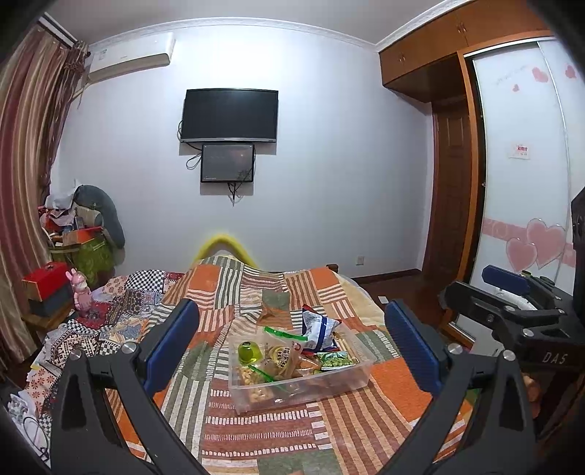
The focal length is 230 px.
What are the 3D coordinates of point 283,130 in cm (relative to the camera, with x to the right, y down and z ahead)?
(-7.8, -83.6, 163.9)

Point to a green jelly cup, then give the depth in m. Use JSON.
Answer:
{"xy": [248, 352], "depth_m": 0.385}

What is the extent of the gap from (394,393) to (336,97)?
205.0 centimetres

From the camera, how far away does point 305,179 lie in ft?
5.827

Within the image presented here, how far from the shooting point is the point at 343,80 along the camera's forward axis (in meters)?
1.650

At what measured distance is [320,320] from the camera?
415 millimetres

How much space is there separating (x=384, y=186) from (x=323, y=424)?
206.0 cm

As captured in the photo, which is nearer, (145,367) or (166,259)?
(145,367)

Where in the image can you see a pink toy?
(81, 294)

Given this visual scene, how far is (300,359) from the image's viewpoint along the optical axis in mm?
360

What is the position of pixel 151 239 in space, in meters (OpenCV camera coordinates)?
(-1.139, 0.020, 1.539)

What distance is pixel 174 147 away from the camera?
1.443 meters

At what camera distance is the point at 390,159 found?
76.62 inches

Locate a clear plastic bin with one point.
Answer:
(329,382)

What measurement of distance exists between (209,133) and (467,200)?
7.434 ft

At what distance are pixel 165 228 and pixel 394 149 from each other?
218.5cm

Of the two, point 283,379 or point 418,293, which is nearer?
point 283,379

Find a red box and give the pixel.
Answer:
(48, 281)

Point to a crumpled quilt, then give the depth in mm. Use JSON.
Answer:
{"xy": [110, 322], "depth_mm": 660}

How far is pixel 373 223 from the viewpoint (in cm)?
204.8

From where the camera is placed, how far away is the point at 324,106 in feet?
5.479

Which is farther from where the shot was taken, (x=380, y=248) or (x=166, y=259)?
(x=380, y=248)

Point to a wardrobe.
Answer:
(527, 175)
